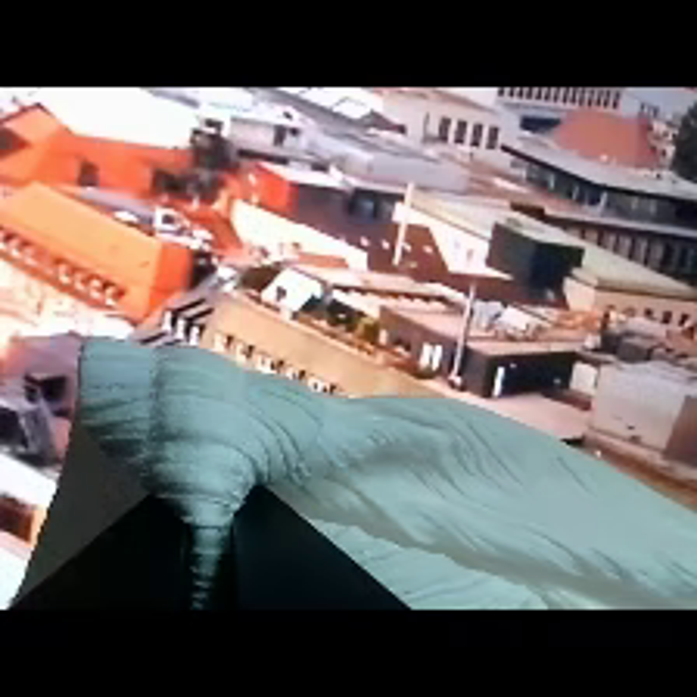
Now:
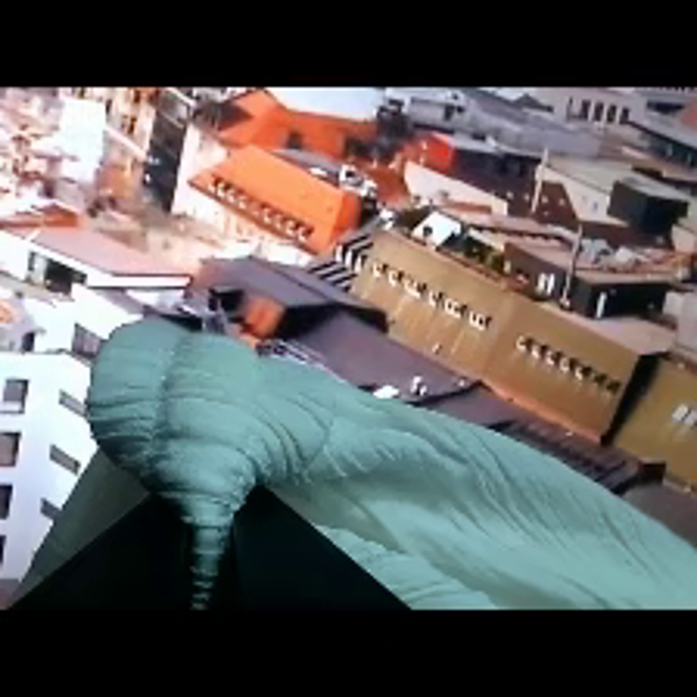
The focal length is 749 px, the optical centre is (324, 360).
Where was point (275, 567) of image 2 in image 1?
on the gripper
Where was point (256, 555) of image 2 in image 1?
on the gripper
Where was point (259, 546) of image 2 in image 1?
on the gripper
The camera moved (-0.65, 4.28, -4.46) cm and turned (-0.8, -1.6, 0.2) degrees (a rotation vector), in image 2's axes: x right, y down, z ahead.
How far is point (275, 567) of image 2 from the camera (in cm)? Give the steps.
Same point in image 1: it moves with the camera, so can't triangulate
Depth ≈ 11.1 cm
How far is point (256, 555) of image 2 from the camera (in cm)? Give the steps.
Same point in image 1: it moves with the camera, so can't triangulate
Depth ≈ 11.6 cm
